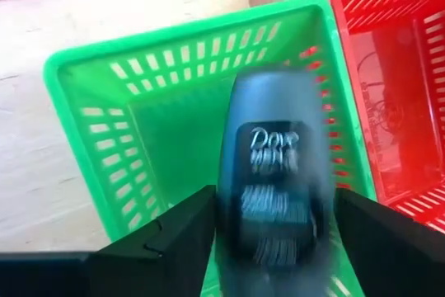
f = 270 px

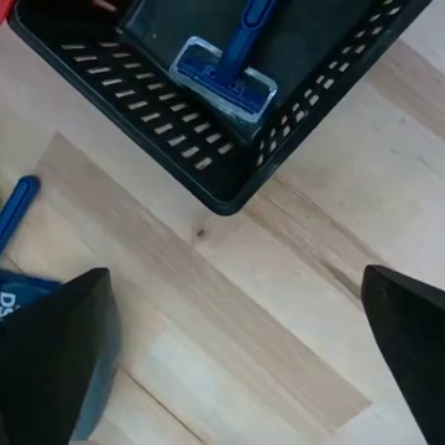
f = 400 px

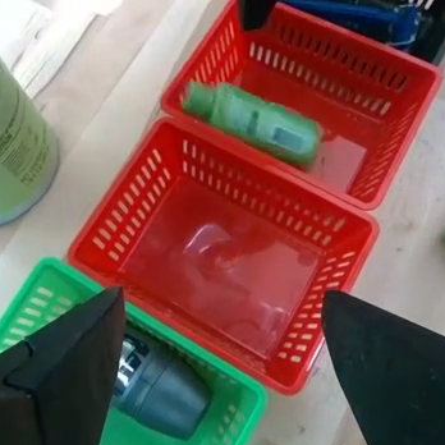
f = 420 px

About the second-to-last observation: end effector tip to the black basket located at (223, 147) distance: 3.2 in
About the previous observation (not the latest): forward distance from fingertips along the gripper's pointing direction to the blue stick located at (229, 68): 3.2 in
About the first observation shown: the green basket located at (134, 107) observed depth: 5.8 in
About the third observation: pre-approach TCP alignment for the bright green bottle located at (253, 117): right 1.4 in, up 1.3 in
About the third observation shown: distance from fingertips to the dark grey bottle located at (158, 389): 5.7 in
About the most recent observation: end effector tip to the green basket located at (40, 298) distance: 6.9 in
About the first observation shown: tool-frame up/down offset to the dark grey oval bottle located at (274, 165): up 0.8 in
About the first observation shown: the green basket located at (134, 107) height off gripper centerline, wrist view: up 1.1 in
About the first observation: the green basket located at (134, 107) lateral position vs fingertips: left 3.0 in
